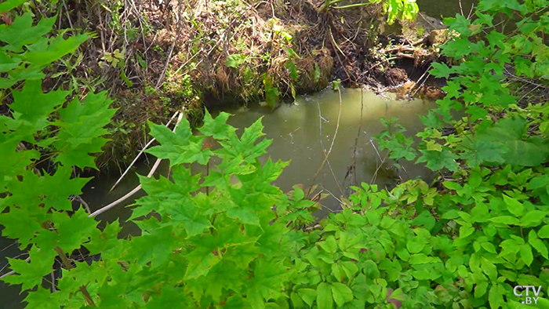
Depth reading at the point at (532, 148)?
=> about 2.07m
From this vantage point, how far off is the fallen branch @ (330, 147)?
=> about 3.06m
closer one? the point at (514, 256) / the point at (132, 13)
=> the point at (514, 256)
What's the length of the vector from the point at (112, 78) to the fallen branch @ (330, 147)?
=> about 1.56m
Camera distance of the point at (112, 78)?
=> about 3.14m
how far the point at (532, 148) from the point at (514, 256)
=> about 0.60m
